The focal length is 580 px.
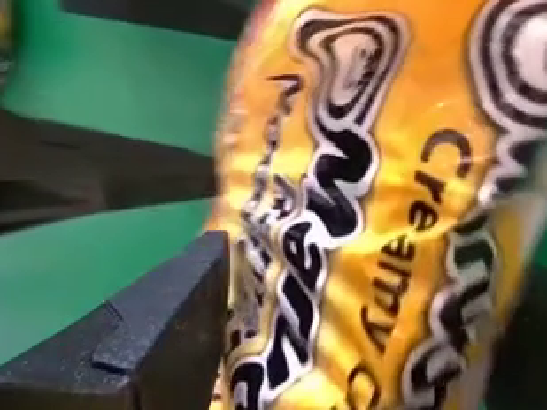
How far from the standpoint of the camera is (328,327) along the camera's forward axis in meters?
0.076

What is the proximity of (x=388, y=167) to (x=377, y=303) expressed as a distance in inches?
0.68

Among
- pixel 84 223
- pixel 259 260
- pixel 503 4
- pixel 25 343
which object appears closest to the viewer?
pixel 503 4

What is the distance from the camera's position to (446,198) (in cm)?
6.9

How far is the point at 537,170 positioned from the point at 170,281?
51 millimetres

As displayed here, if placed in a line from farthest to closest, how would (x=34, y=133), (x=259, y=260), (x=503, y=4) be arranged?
(x=34, y=133) > (x=259, y=260) > (x=503, y=4)

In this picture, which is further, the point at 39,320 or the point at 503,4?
the point at 39,320

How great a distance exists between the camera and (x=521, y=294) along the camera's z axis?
0.079 meters

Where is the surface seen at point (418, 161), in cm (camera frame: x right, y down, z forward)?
(1.8, -0.5, 7.0)

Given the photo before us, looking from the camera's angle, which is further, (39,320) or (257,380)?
(39,320)

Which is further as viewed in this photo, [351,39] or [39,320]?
[39,320]

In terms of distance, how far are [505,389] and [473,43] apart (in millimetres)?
52

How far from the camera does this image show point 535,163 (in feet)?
0.220

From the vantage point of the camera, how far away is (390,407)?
0.075m

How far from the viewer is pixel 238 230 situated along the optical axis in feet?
0.309

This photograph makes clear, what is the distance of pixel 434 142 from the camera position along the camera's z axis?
0.228 feet

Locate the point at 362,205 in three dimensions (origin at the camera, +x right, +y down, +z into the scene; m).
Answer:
(0.012, 0.000, 0.075)

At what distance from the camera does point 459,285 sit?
0.071 m

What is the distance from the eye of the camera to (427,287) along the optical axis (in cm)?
7.1

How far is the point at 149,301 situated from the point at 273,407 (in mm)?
23

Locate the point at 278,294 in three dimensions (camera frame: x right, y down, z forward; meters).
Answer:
(0.001, 0.012, 0.083)
